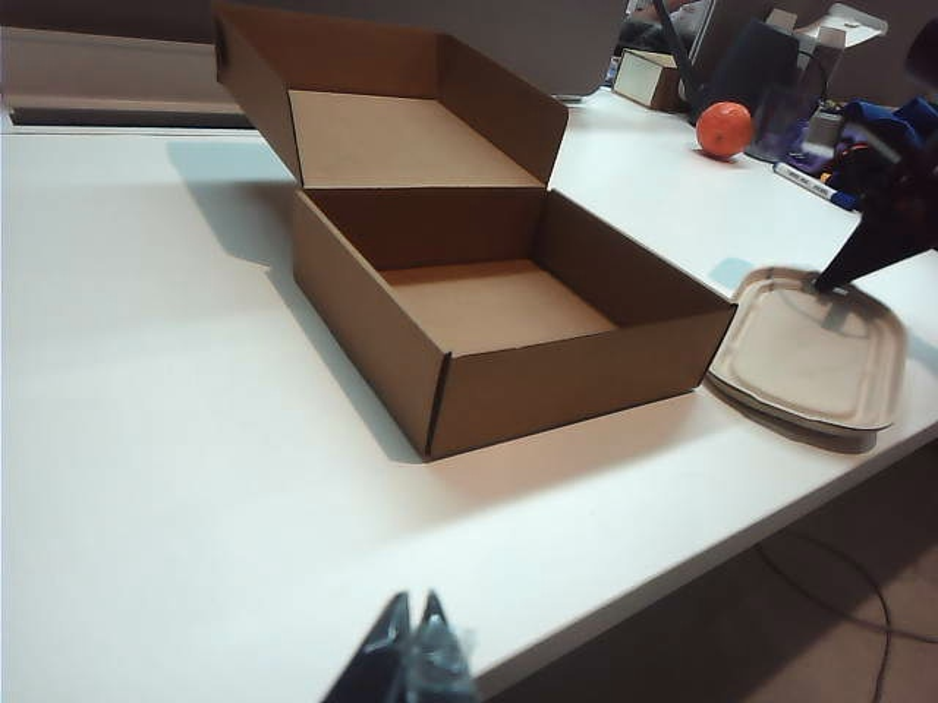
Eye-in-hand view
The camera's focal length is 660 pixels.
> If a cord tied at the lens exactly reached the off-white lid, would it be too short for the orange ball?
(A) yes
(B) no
(A)
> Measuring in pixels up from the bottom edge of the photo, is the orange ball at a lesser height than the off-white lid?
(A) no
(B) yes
(A)
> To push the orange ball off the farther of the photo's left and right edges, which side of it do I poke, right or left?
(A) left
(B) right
(B)
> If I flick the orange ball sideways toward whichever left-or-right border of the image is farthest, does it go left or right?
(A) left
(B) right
(A)
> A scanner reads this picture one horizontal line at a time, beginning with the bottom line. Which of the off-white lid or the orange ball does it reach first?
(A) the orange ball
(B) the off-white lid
(B)
